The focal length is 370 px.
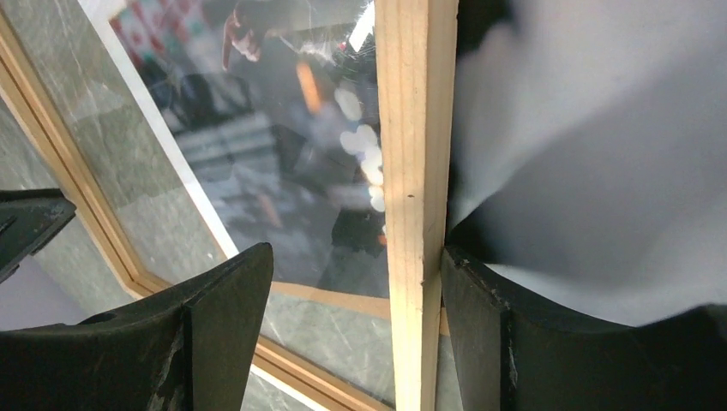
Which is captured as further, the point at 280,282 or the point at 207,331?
the point at 280,282

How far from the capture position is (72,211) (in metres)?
0.308

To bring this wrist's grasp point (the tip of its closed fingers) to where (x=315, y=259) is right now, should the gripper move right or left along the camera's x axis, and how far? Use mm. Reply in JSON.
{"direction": "left", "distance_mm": 24}

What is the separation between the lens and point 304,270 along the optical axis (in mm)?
213

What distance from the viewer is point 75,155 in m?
0.303

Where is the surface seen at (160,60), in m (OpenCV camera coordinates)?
(-0.104, -0.071, 0.182)

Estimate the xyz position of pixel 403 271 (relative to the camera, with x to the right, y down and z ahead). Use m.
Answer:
(0.013, 0.027, 0.145)

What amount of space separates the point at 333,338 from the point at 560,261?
16.3cm

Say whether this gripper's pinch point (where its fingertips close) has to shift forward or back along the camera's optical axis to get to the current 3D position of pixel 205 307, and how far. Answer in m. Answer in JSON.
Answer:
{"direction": "back", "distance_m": 0.062}

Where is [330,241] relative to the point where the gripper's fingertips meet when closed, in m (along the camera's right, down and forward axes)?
(-0.014, 0.000, 0.038)

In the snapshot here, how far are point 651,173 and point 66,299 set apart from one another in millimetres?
916

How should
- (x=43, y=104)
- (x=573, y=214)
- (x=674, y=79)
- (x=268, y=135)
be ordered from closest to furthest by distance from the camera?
(x=674, y=79) → (x=573, y=214) → (x=268, y=135) → (x=43, y=104)

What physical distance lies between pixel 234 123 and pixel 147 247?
22.9cm

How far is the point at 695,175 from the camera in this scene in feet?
0.315

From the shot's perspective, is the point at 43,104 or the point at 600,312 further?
the point at 43,104

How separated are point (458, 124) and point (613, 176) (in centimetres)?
4.8

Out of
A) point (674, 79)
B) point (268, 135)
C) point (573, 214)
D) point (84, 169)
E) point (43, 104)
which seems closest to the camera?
point (674, 79)

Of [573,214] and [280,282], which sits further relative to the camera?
[280,282]

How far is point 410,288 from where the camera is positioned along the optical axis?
0.148 meters

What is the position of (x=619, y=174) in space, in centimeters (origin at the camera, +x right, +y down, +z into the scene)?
(7.1, -0.8, 10.5)

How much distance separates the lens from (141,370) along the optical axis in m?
0.064

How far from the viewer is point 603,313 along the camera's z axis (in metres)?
0.132

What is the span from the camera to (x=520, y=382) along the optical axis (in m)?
0.069

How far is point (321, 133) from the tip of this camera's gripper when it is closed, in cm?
5.0

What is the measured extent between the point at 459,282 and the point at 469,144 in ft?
0.147

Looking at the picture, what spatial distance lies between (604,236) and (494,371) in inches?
2.50

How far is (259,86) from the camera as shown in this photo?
15.8 centimetres
